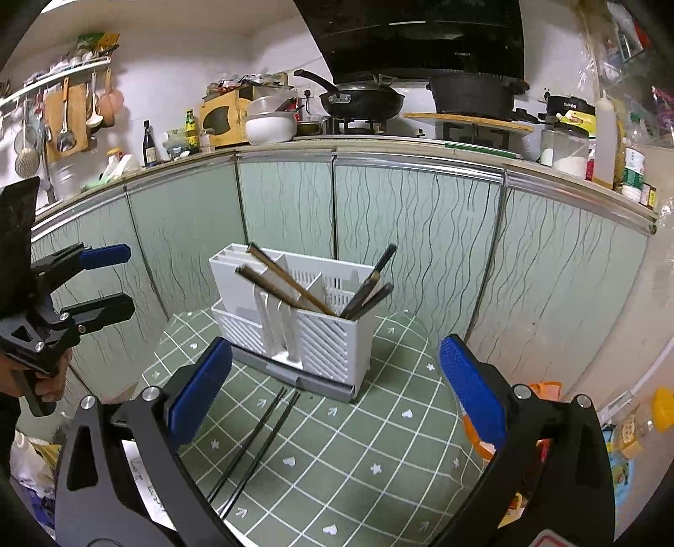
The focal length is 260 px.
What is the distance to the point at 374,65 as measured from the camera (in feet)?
2.922

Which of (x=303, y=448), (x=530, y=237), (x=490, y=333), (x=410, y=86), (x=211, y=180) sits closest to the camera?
(x=303, y=448)

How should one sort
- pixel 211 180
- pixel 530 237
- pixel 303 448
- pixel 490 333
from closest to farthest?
pixel 303 448, pixel 530 237, pixel 490 333, pixel 211 180

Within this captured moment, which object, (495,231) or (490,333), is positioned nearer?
(495,231)

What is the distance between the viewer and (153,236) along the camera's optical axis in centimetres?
69.9

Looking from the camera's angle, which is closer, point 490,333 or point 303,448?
point 303,448

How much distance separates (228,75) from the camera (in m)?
1.017

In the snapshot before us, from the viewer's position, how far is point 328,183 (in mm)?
713

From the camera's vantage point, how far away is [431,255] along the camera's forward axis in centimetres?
62.8

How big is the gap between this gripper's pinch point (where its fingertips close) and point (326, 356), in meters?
0.201

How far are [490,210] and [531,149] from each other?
58.7 cm

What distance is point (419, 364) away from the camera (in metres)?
0.401

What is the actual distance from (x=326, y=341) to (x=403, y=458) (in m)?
0.191

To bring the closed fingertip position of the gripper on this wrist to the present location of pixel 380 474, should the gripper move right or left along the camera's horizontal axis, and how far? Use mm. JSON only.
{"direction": "right", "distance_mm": 56}

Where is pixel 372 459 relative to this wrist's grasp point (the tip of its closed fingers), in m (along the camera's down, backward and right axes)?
(0.208, -0.134, 0.047)

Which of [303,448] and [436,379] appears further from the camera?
[436,379]

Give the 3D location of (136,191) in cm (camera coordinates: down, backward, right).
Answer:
(-24.1, -60.4, -61.5)

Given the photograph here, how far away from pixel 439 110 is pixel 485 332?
69.9 cm

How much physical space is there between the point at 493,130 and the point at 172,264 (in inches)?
46.60

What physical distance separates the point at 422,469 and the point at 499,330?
47.8 cm

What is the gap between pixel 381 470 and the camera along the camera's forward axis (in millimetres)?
248

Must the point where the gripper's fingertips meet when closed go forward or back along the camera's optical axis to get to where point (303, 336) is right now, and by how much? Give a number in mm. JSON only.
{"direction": "forward", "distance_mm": 183}

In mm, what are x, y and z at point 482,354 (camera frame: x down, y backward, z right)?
(250, -632, 431)

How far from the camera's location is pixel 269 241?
973mm

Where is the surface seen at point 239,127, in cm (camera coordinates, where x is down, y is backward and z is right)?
(-67.0, -103.5, -44.9)

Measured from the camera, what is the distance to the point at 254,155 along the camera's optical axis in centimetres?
82.8

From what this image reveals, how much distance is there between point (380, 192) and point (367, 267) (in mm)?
378
